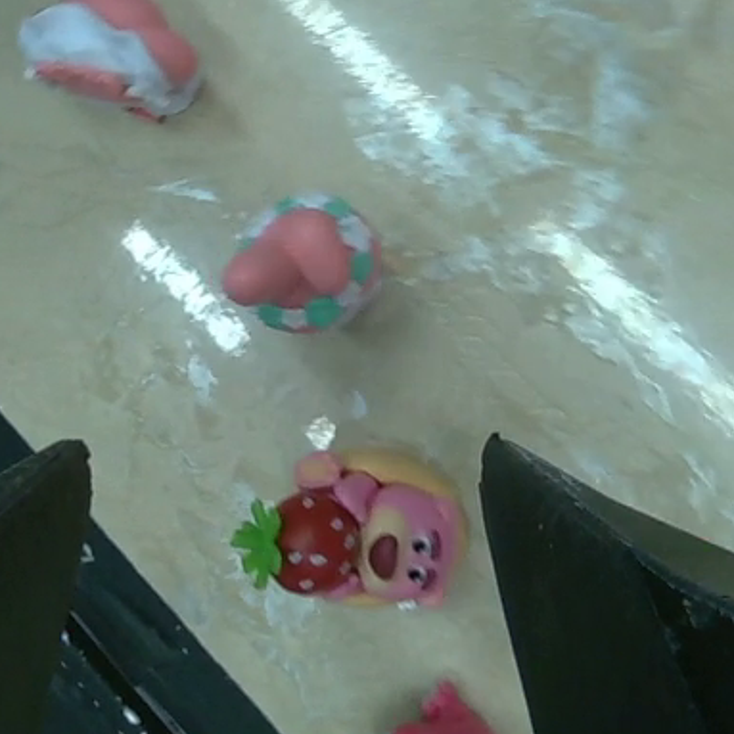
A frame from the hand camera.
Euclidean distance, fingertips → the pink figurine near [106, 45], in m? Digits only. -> 0.148
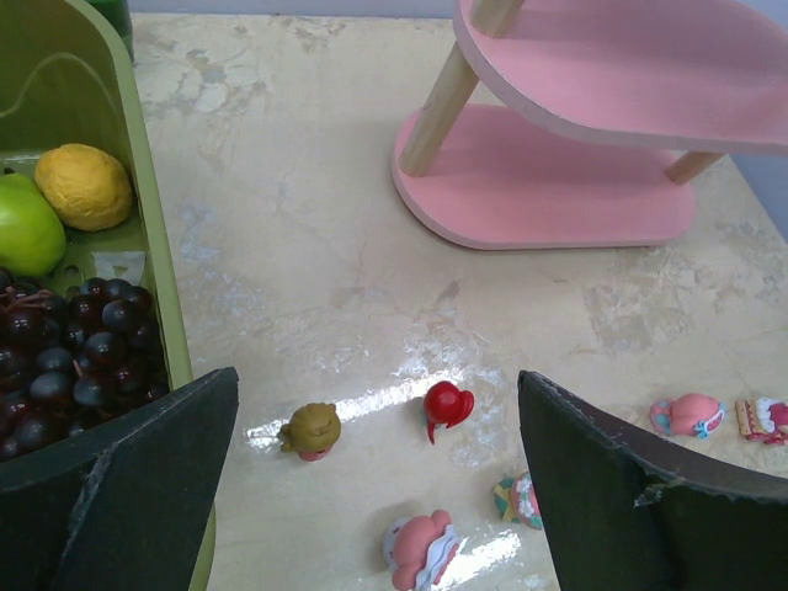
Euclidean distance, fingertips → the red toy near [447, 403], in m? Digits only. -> 0.236
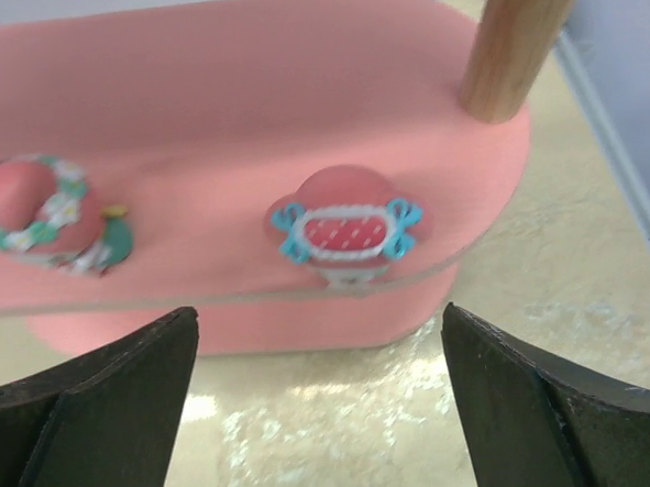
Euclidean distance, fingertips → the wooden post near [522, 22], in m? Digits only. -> 0.127
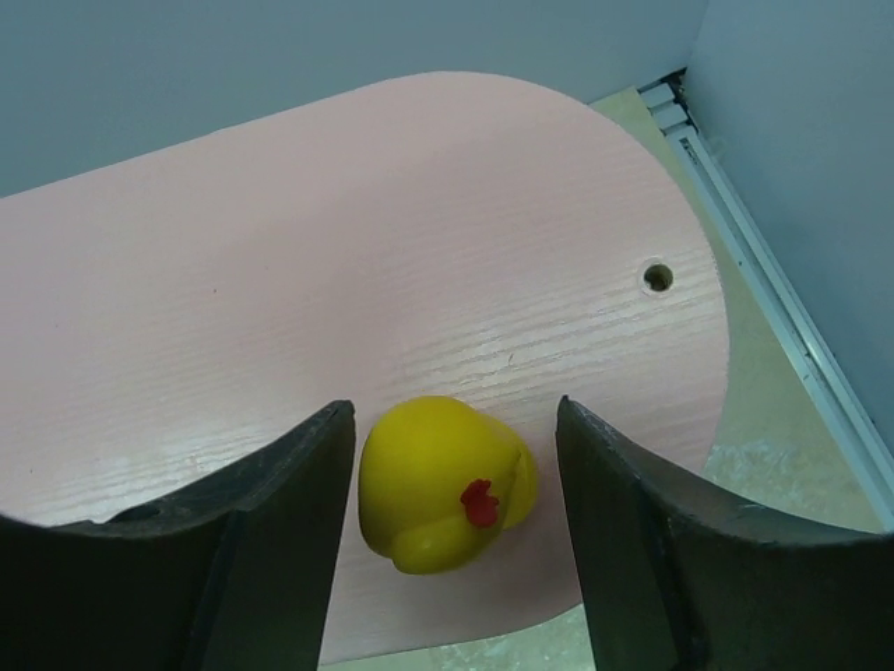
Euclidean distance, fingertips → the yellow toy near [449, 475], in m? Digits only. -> 0.038
